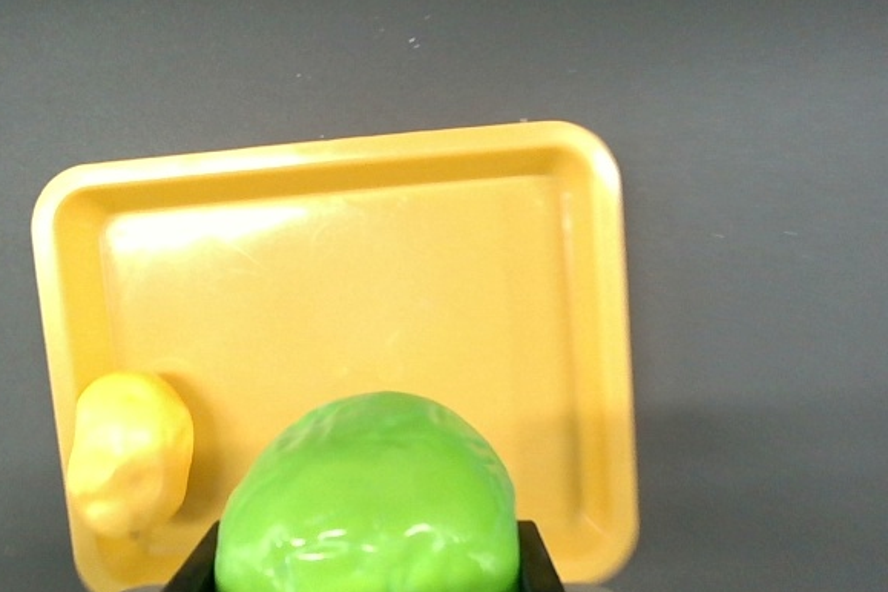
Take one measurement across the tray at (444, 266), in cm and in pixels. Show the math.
True span ≈ 32.9 cm
Edges: (51, 379), (628, 348)
Span in the image = √((628 − 51)² + (379 − 348)²) = 578 px
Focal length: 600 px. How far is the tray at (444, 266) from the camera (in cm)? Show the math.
Depth = focal length × true span / span in the image = 600 × 32.9 / 578 = 34.2 cm
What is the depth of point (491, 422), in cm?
36.5
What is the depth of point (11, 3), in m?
0.350
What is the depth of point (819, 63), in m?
0.344
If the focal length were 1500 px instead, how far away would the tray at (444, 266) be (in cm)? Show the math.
Depth = focal length × true span / span in the image = 1500 × 32.9 / 578 = 85.4 cm
